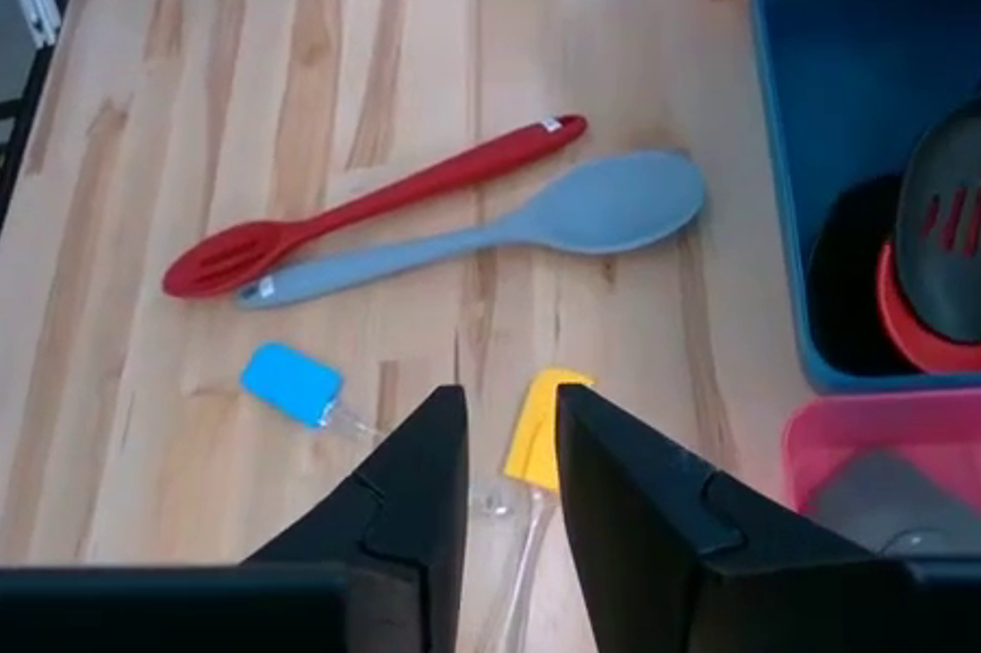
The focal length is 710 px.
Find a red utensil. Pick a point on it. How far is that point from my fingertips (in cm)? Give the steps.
Where the fingertips would meet: at (525, 422), depth ≈ 10.9 cm
Red utensil: at (235, 254), depth ≈ 44.1 cm
Forward = object depth − fingertip depth = 44.1 − 10.9 = 33.2 cm
Right of the fingertips ≈ -14.9 cm
Down from the fingertips ≈ -4.8 cm
Distance = √(forward² + right² + down²) = √(33.2² + (-14.9)² + (-4.8)²) = 36.7 cm
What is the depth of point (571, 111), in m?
0.417
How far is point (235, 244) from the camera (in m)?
0.440
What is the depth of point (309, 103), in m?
0.482
